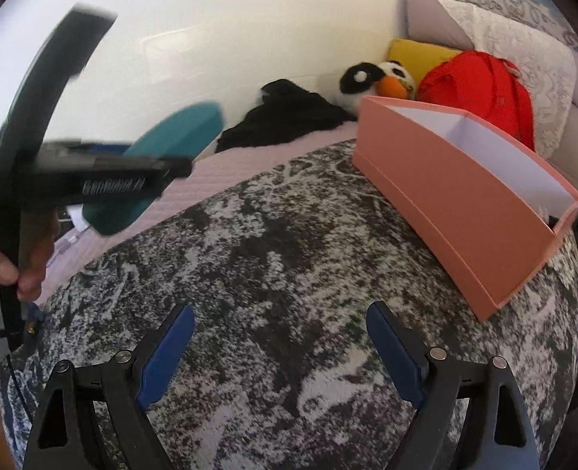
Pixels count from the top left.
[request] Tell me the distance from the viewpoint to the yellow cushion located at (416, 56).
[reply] around 623 mm
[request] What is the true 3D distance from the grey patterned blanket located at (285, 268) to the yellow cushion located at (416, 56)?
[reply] around 927 mm
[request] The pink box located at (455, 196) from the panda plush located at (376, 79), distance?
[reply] around 523 mm
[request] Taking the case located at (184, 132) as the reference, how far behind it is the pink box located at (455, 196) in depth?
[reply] around 41 mm
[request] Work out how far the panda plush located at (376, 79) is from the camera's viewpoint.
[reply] around 545 mm
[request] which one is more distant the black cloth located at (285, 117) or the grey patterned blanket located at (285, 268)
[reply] the black cloth
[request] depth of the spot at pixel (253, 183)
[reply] around 378 mm
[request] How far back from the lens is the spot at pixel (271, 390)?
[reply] around 164 mm
